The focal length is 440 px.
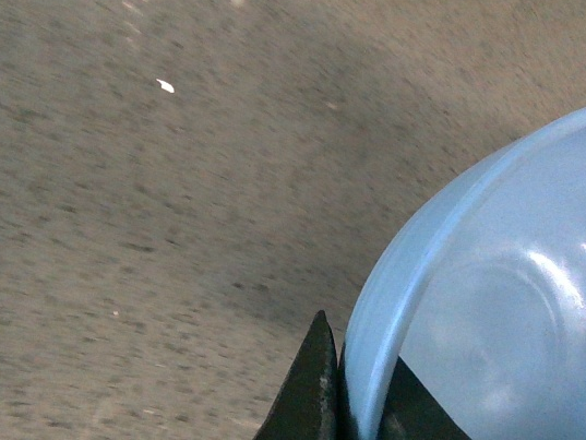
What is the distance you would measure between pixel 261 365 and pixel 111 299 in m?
0.072

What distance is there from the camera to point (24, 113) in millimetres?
186

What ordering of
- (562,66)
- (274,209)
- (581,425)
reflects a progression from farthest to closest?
(562,66) → (274,209) → (581,425)

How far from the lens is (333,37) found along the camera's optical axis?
0.834 feet

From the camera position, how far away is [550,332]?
14.5 centimetres

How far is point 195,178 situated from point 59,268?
0.070m

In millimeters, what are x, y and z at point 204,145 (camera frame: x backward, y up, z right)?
(-213, 36, -43)

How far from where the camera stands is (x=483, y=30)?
29.8cm

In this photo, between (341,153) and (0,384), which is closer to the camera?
(0,384)

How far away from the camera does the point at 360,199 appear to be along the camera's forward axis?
23.8 cm

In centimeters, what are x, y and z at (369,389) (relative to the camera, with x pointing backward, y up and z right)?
(-7.1, -2.8, 1.3)

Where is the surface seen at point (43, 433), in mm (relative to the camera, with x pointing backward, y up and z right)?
(-162, -81, -95)

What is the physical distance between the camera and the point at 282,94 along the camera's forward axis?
0.235 meters

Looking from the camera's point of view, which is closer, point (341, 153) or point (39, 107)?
point (39, 107)

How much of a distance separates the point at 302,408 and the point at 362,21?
25.0 cm

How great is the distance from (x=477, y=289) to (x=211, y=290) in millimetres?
114

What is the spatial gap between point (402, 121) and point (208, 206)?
12.8cm

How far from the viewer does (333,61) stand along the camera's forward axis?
0.824 feet

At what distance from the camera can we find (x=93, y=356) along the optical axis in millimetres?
175

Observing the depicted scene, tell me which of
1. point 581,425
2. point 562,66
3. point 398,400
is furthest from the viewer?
point 562,66

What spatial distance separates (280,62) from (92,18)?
9.4cm

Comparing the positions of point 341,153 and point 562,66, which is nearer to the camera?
point 341,153

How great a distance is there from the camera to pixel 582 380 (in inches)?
5.66
